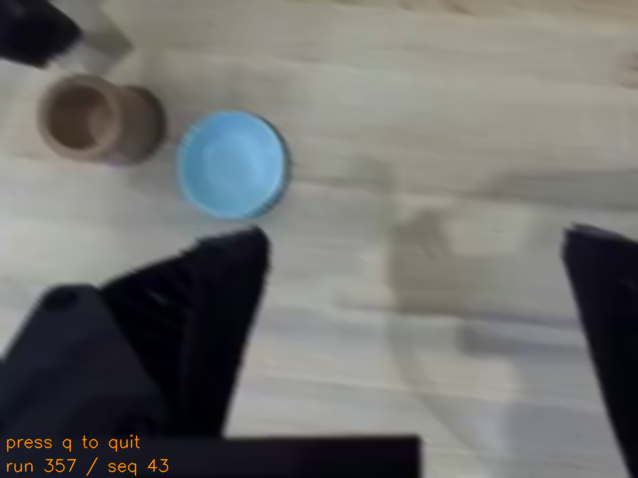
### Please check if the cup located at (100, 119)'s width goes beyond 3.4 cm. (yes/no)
Yes

